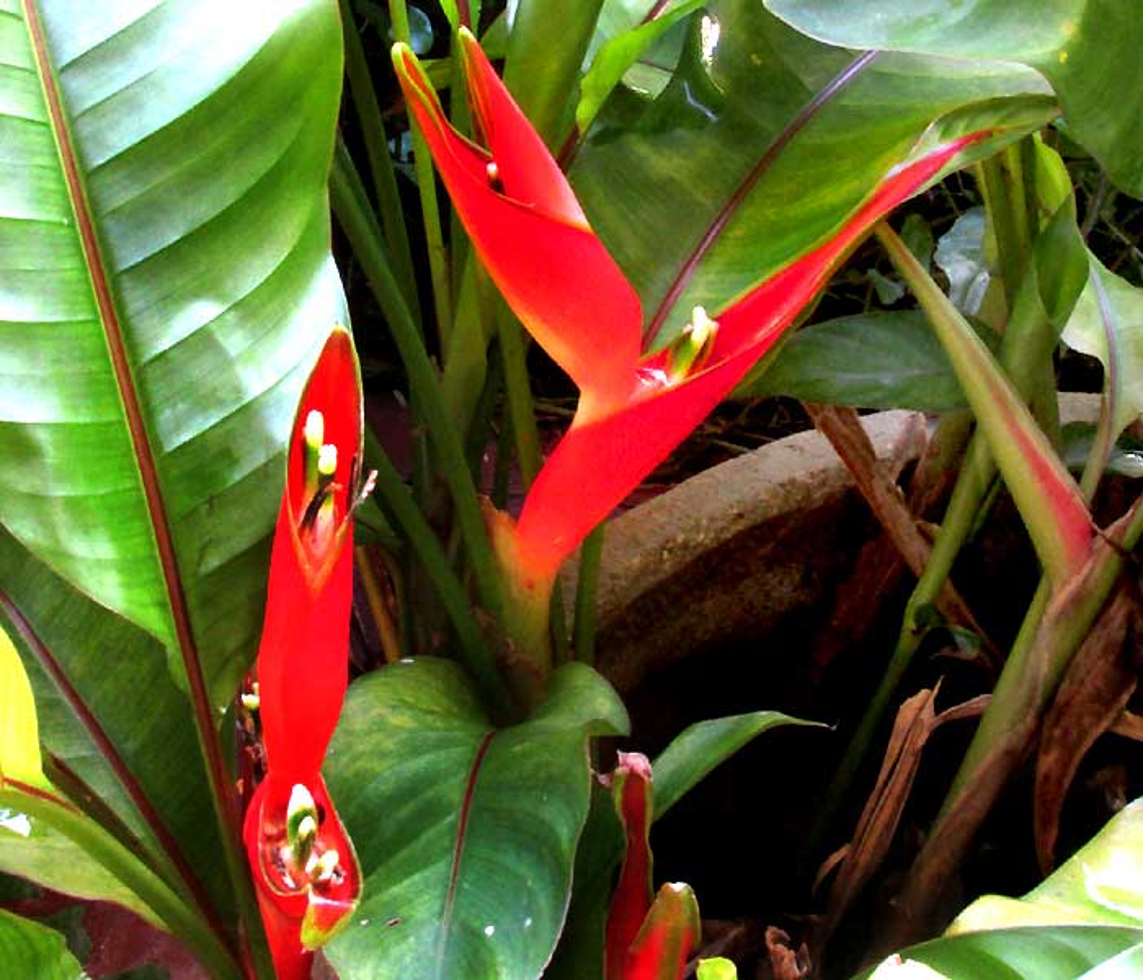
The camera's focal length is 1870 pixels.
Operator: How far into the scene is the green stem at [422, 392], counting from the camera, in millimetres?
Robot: 527mm
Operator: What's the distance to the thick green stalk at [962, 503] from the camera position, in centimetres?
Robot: 62.0cm
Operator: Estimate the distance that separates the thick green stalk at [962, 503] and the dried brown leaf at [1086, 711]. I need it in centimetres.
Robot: 8.1cm
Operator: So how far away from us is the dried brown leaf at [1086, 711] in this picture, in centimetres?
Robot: 58.1cm
